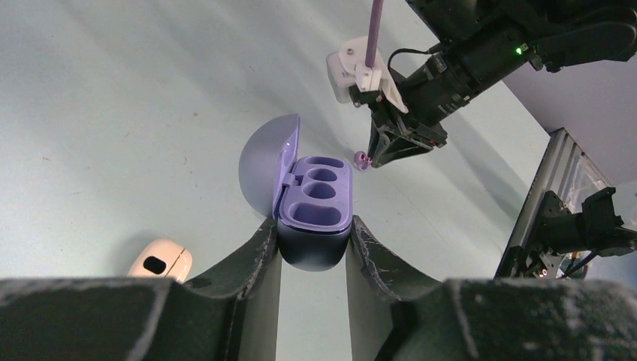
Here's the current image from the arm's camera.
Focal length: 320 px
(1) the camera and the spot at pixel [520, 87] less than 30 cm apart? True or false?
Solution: false
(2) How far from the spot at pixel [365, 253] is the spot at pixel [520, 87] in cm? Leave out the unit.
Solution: 83
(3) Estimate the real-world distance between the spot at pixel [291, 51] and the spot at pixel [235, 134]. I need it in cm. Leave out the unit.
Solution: 17
